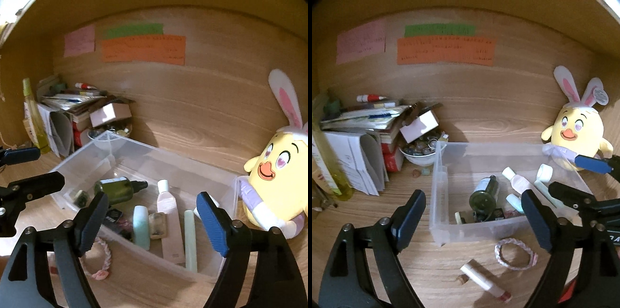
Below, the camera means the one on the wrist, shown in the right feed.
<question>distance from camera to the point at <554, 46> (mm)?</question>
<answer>239</answer>
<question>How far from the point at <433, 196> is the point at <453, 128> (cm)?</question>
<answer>22</answer>
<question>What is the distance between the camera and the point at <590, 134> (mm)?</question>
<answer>243</answer>
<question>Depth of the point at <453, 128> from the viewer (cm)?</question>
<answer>36</answer>
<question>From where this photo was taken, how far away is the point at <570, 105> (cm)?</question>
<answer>29</answer>
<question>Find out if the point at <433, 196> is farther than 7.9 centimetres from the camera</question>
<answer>yes</answer>
